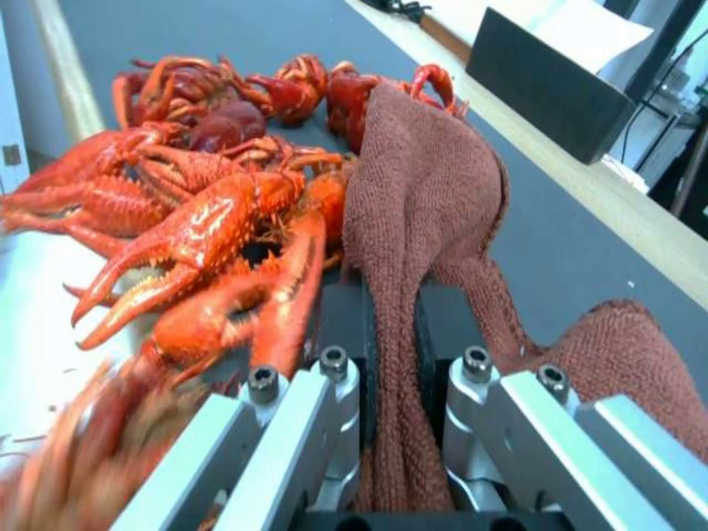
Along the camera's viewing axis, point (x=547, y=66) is 53.2 centimetres out.
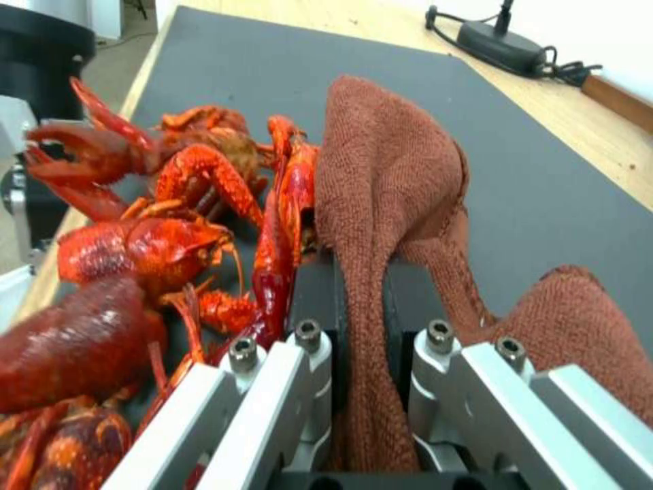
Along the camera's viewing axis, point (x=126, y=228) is 13.4 centimetres out.
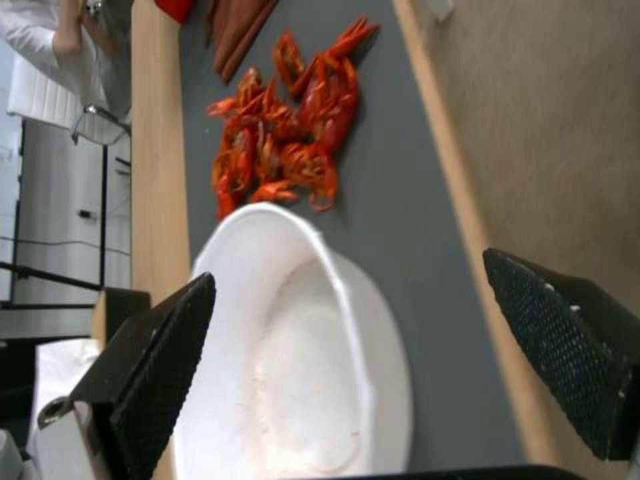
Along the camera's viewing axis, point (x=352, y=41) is 32.2 centimetres out.
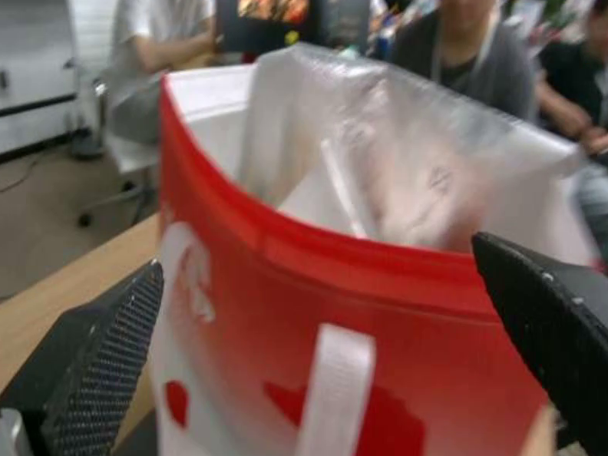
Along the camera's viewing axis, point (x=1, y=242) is 161.1 centimetres out.
